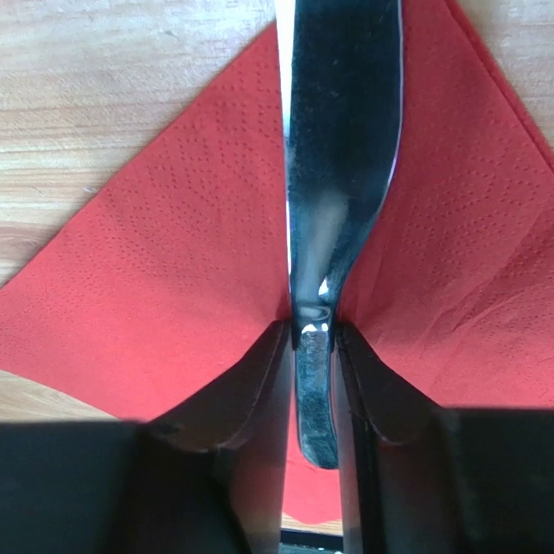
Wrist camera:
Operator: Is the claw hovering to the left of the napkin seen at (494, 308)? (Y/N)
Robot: Y
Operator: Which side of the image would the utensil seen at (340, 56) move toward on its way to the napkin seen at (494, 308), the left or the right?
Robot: right
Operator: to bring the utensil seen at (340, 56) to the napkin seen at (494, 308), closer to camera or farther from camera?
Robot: farther
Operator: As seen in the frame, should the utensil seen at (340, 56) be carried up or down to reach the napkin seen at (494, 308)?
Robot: down
